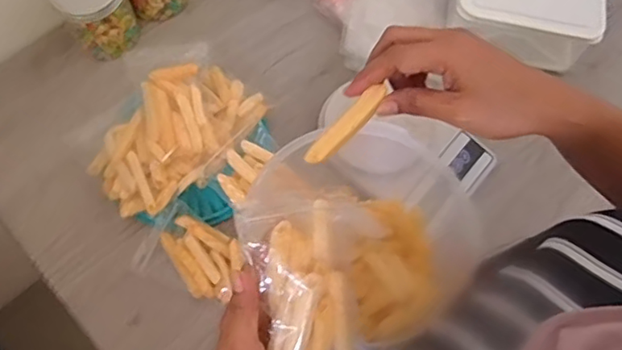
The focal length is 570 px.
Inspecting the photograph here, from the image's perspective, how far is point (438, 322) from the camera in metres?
0.588

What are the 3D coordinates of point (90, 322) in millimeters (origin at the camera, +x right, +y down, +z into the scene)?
(-253, 169, 657)

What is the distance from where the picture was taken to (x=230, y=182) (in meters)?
0.655

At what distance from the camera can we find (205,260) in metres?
0.658

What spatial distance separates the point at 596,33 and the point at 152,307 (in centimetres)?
63.5

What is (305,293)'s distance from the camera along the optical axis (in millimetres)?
414

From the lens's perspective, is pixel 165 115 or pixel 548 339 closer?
pixel 548 339

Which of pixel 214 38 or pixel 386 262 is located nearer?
pixel 386 262

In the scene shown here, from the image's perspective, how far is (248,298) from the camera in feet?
1.312

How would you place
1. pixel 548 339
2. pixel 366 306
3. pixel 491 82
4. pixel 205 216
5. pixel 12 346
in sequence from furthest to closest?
pixel 12 346, pixel 205 216, pixel 366 306, pixel 491 82, pixel 548 339

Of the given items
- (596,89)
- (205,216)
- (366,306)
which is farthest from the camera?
(596,89)

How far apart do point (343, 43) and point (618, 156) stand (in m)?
0.433

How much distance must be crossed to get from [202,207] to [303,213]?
295mm

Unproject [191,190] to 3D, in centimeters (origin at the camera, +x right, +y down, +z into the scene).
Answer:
(-14.5, 1.9, 69.6)

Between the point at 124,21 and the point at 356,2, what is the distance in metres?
0.307

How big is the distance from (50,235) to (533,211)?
590mm

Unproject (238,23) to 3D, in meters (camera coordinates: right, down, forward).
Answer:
(-0.104, -0.216, 0.819)

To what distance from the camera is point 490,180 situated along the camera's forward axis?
0.705 metres

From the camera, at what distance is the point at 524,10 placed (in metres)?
0.714

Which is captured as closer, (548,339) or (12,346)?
(548,339)

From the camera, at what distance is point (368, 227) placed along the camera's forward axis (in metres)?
0.606

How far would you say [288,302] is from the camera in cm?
41.4

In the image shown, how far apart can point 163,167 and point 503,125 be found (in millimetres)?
408
